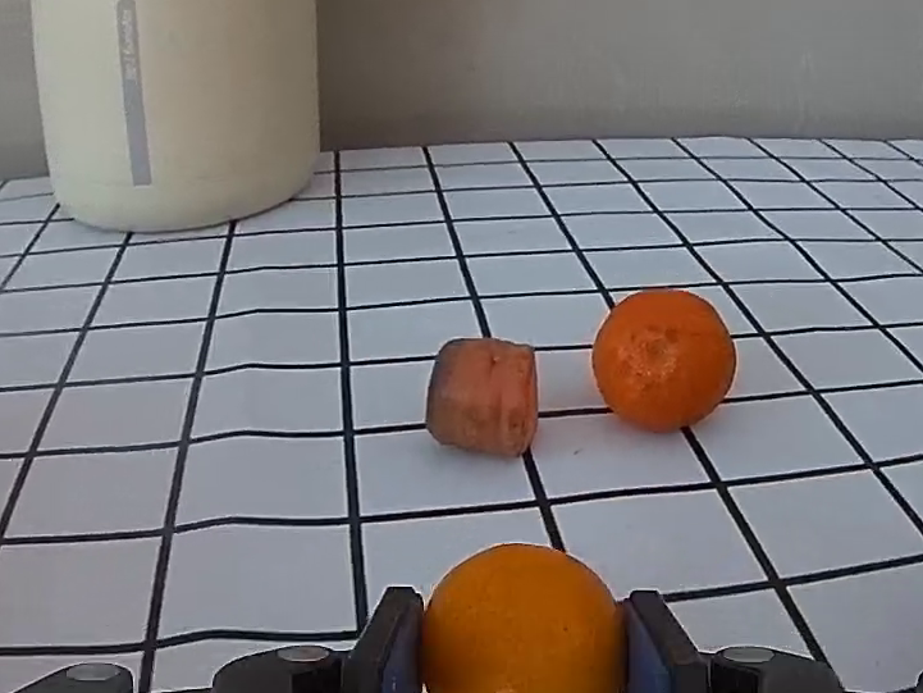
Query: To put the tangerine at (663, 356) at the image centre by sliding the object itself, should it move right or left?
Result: Left
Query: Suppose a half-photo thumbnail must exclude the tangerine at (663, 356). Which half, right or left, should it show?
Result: Left
